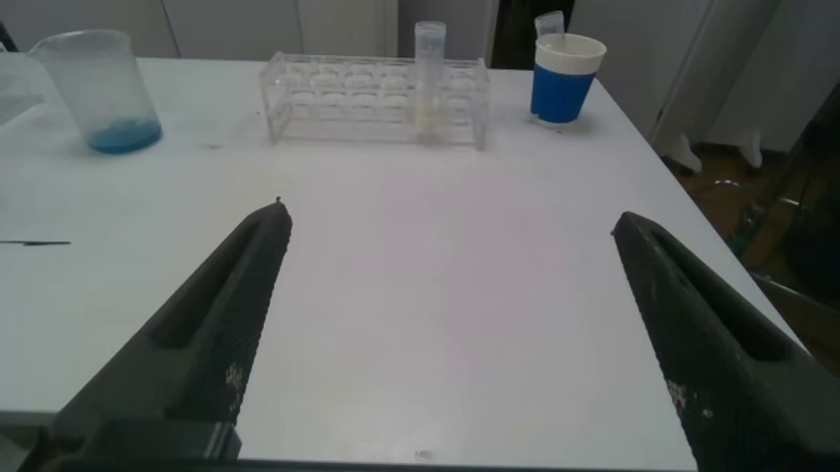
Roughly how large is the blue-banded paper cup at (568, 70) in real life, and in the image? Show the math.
Real size ≈ 10.4 cm
Edge pixels: (564, 122), (572, 35)
Size in the image = √((572 − 564)² + (122 − 35)²) = 87 px
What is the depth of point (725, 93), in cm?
169.6
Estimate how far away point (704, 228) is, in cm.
38.1
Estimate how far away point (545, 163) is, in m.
0.457
